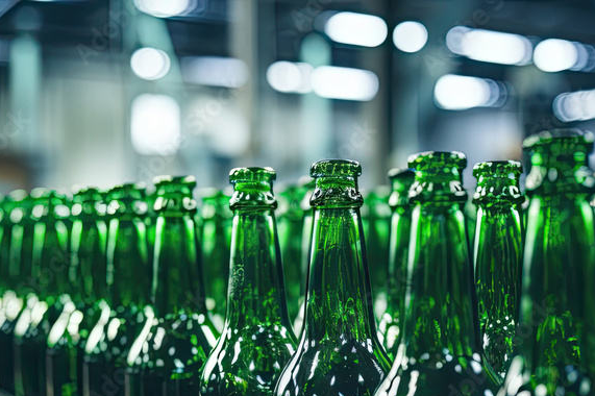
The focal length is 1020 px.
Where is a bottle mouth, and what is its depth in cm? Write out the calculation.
Location: (561, 139)
Edge pixels: (522, 141), (594, 138)
Size in pixels = sqrt((594 - 522)^2 + (141 - 138)^2) = 72 px
Physical size ≈ 3.1 cm
Depth = focal length * physical size / size in pixels = 1020 * 3.1 / 72 = 43.9 cm
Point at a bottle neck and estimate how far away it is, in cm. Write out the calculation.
Location: (562, 286)
Edge pixels: (560, 194), (564, 367)
Size in pixels = sqrt((564 - 560)^2 + (367 - 194)^2) = 173 px
Physical size ≈ 7.4 cm
Depth = focal length * physical size / size in pixels = 1020 * 7.4 / 173 = 43.6 cm
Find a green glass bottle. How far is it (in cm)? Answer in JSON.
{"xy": [329, 370], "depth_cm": 53.2}
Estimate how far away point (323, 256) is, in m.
0.53
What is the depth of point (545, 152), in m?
0.44
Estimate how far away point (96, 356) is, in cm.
74.8
